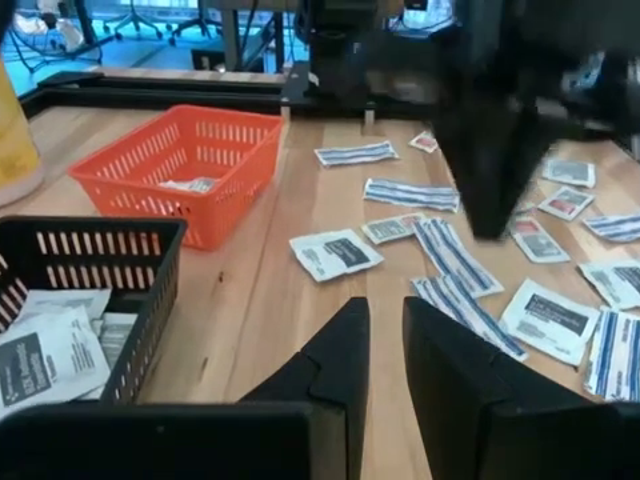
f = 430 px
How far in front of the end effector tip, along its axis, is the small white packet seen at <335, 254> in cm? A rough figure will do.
around 21 centimeters

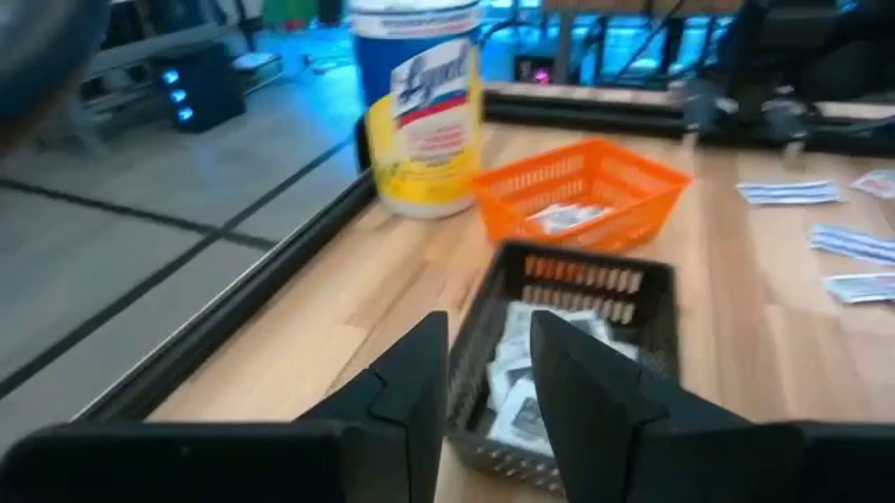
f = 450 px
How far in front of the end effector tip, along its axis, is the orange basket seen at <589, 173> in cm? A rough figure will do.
around 36 centimeters

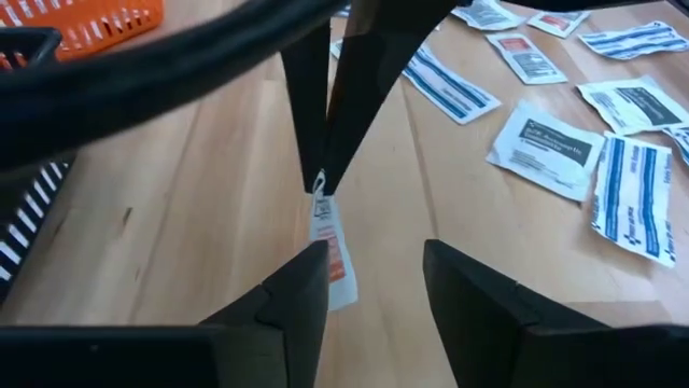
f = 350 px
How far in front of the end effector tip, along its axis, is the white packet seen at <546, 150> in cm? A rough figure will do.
around 9 centimeters

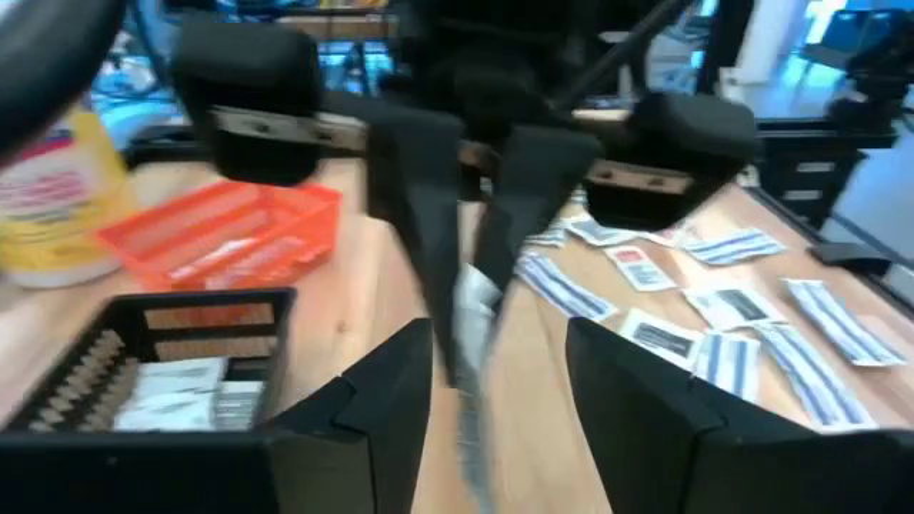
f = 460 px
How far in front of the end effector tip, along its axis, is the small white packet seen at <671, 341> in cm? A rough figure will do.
around 19 centimeters

